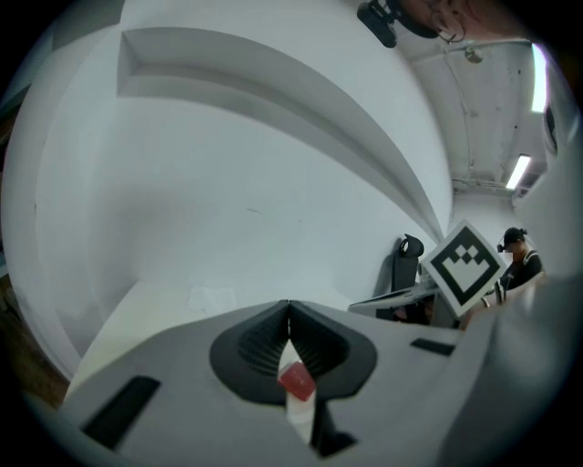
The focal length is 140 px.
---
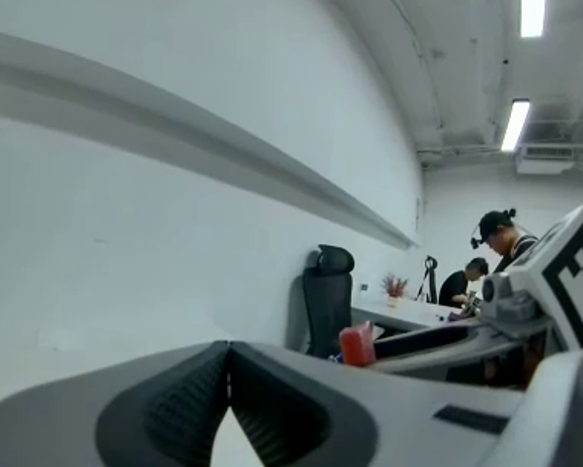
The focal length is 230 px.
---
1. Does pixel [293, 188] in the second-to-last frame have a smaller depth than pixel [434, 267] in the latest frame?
yes
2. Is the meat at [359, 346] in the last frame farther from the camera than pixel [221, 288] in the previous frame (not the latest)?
no
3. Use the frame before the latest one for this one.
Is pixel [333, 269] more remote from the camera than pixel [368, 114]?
yes
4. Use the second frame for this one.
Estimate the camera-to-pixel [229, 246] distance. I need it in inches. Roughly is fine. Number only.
35
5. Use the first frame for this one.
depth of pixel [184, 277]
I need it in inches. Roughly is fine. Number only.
14
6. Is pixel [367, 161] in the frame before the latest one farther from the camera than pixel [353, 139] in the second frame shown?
no
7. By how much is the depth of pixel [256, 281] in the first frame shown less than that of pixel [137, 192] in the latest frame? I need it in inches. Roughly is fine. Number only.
4
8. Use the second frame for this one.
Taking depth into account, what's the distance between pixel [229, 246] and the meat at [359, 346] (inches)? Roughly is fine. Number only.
30
